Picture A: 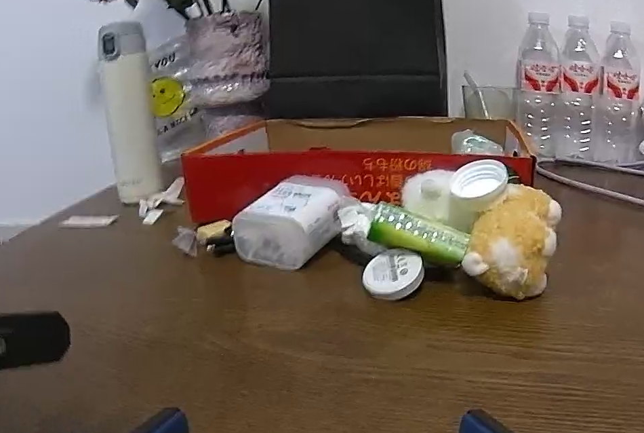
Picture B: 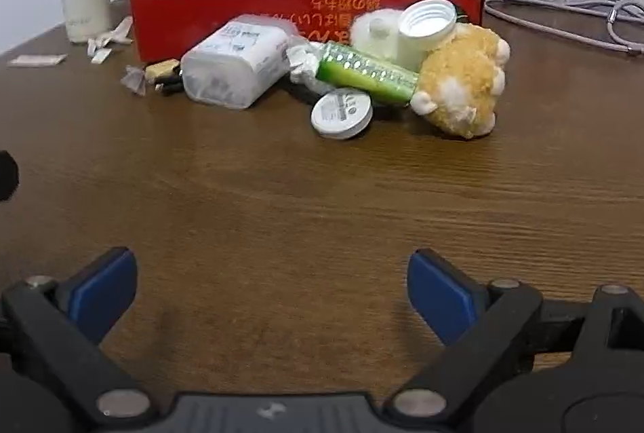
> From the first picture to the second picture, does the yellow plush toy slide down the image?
no
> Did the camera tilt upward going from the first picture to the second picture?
no
